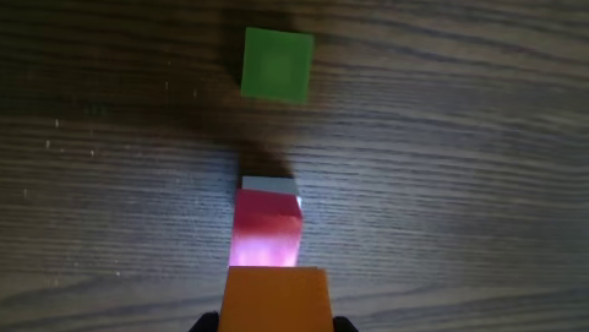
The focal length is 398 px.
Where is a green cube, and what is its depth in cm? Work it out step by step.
Pixel: (278, 63)
Endpoints: (272, 99), (280, 30)
Apparent size = √((280 − 272)² + (99 − 30)²) = 69 px
Actual size ≈ 2.5 cm
Depth = focal length × actual size ÷ apparent size = 398 × 2.5 ÷ 69 = 14.4 cm
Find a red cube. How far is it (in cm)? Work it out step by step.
Pixel: (268, 232)
Endpoints: (233, 226), (300, 233)
Apparent size = √((300 − 233)² + (233 − 226)²) = 67 px
Actual size ≈ 2.5 cm
Depth = focal length × actual size ÷ apparent size = 398 × 2.5 ÷ 67 = 14.9 cm
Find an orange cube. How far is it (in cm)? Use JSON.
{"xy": [275, 302], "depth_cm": 9.2}
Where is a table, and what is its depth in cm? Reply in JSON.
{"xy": [522, 156], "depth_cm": 19.8}
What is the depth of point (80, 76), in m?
0.174
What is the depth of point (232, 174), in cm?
19.2
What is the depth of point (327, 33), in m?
0.174
